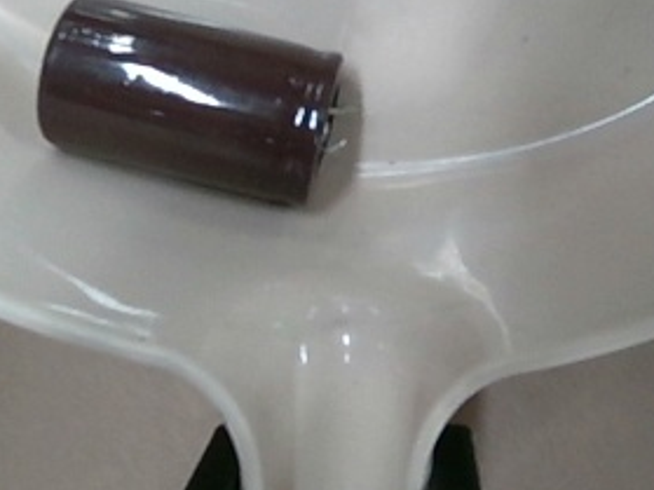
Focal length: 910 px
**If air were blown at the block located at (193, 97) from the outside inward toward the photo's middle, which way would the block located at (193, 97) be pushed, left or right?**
right

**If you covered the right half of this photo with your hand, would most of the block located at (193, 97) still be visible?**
yes

